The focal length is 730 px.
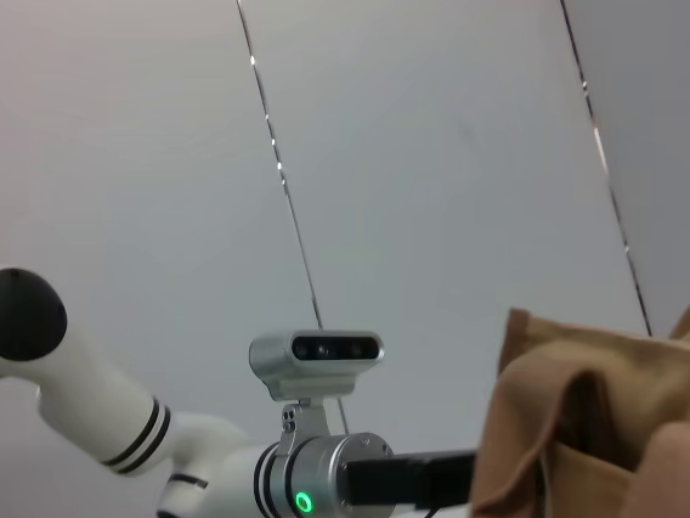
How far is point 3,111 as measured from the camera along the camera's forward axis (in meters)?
0.799

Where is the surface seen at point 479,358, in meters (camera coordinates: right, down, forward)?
(0.171, 0.126, 0.937)

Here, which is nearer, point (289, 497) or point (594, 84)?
point (289, 497)

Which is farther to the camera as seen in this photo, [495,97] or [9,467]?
[495,97]

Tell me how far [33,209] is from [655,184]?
72.1 cm

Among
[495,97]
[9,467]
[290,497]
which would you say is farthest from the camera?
[495,97]

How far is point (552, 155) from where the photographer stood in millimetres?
975

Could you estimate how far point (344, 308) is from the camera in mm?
891

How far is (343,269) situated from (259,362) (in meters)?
0.366

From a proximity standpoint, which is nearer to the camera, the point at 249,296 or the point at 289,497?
the point at 289,497

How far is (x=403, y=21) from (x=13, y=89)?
0.462 metres

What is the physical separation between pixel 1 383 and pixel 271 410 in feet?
0.949

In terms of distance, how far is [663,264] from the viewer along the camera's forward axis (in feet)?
3.076

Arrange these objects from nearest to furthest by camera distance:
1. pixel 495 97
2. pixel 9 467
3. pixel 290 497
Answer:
pixel 290 497, pixel 9 467, pixel 495 97

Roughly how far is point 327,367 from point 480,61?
1.865 feet

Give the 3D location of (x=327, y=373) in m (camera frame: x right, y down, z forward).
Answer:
(-0.013, 0.084, 0.537)

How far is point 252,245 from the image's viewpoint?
0.865 metres

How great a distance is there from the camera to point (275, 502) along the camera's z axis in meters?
0.503

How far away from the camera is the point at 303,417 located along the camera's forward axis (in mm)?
530

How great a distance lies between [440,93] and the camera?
937 mm

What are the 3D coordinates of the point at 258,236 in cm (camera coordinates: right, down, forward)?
(-10.2, -2.7, 86.7)

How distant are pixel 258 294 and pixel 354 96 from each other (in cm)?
27.0

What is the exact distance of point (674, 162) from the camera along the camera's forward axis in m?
0.853
